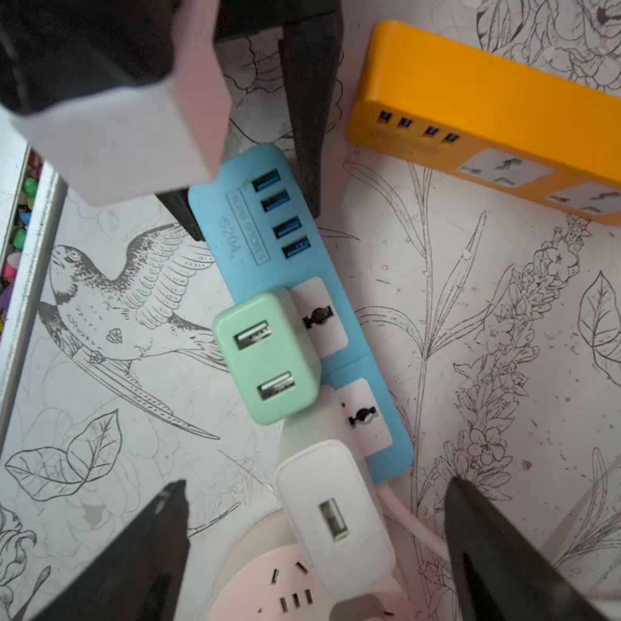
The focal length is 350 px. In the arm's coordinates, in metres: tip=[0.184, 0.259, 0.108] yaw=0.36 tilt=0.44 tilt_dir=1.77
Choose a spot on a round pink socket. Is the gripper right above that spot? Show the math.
Round pink socket: at (259, 586)
Going straight down, the gripper lands at: (315, 473)
Offset right in the image ≈ -0.023 m
Offset up in the image ≈ -0.082 m
Image right, in the arm's axes = (cos(yaw), sin(yaw)) = (cos(0.36), sin(0.36)) = (0.936, 0.352)
Image up, in the arm's axes = (-sin(yaw), cos(yaw)) = (-0.352, 0.936)
Move = offset right × image right + offset up × image up = -0.023 × (0.936, 0.352) + (-0.082) × (-0.352, 0.936) = (0.007, -0.085) m
New position = tip + move = (0.184, 0.259) + (0.007, -0.085) = (0.191, 0.174) m
Length of the move = √(0.007² + (-0.085)²) = 0.085 m
Lined up (within 0.02 m)? 0.085 ≥ 0.02, so no
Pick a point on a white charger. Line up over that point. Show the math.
White charger: at (335, 516)
Going straight down, the gripper lands at: (315, 473)
Offset right in the image ≈ 0.007 m
Offset up in the image ≈ -0.013 m
Image right, in the arm's axes = (cos(yaw), sin(yaw)) = (cos(0.36), sin(0.36)) = (0.936, 0.352)
Image up, in the arm's axes = (-sin(yaw), cos(yaw)) = (-0.352, 0.936)
Move = offset right × image right + offset up × image up = 0.007 × (0.936, 0.352) + (-0.013) × (-0.352, 0.936) = (0.011, -0.010) m
New position = tip + move = (0.184, 0.259) + (0.011, -0.010) = (0.195, 0.249) m
Length of the move = √(0.011² + (-0.010)²) = 0.015 m
Already lined up (within 0.02 m)? 0.015 < 0.02, so yes
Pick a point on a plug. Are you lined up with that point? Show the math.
Plug: at (268, 357)
Going straight down, the gripper lands at: (315, 473)
Offset right in the image ≈ -0.016 m
Offset up in the image ≈ 0.032 m
Image right, in the arm's axes = (cos(yaw), sin(yaw)) = (cos(0.36), sin(0.36)) = (0.936, 0.352)
Image up, in the arm's axes = (-sin(yaw), cos(yaw)) = (-0.352, 0.936)
Move = offset right × image right + offset up × image up = -0.016 × (0.936, 0.352) + 0.032 × (-0.352, 0.936) = (-0.026, 0.024) m
New position = tip + move = (0.184, 0.259) + (-0.026, 0.024) = (0.158, 0.283) m
Length of the move = √((-0.026)² + 0.024²) = 0.035 m
Lined up (within 0.02 m)? 0.035 ≥ 0.02, so no
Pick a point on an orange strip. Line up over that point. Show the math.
Orange strip: at (517, 118)
Going straight down, the gripper lands at: (315, 473)
Offset right in the image ≈ 0.086 m
Offset up in the image ≈ 0.123 m
Image right, in the arm's axes = (cos(yaw), sin(yaw)) = (cos(0.36), sin(0.36)) = (0.936, 0.352)
Image up, in the arm's axes = (-sin(yaw), cos(yaw)) = (-0.352, 0.936)
Move = offset right × image right + offset up × image up = 0.086 × (0.936, 0.352) + 0.123 × (-0.352, 0.936) = (0.037, 0.145) m
New position = tip + move = (0.184, 0.259) + (0.037, 0.145) = (0.221, 0.404) m
Length of the move = √(0.037² + 0.145²) = 0.150 m
Already lined up (within 0.02 m)? 0.150 ≥ 0.02, so no
